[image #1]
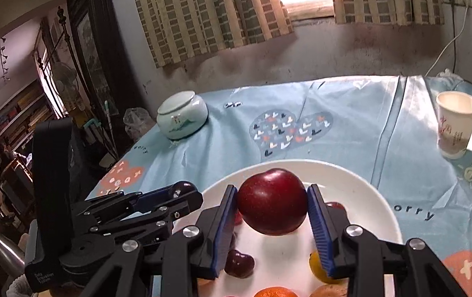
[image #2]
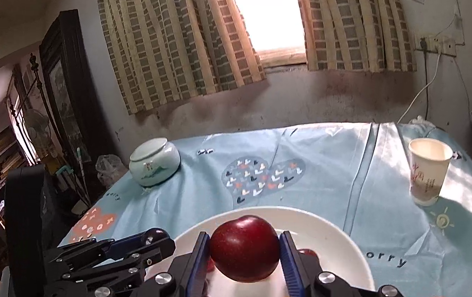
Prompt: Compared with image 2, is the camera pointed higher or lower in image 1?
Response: lower

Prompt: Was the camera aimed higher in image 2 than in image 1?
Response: yes

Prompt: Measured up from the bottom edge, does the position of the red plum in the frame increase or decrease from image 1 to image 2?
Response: decrease

